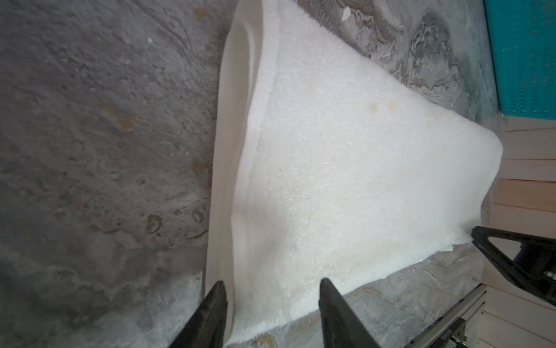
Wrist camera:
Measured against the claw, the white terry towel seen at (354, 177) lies right.
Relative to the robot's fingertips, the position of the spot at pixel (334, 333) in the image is lower.
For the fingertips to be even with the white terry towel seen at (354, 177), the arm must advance 7 centimeters.
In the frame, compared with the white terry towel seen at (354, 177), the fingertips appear lower.
